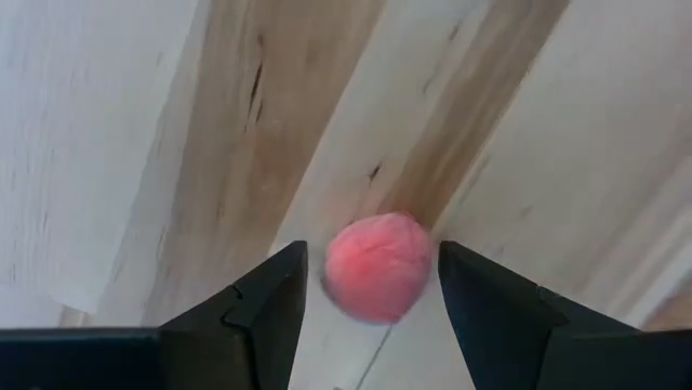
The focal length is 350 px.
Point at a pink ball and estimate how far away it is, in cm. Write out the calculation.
Position in the image: (381, 249)
Edge pixels: (378, 216), (378, 322)
Span in the image = 322 - 216 = 106 px
Physical span ≈ 3.0 cm
Distance = focal length × physical span / span in the image = 350 × 3.0 / 106 = 9.9 cm
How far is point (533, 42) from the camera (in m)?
0.10
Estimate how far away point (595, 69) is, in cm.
9.9
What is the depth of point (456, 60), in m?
0.10
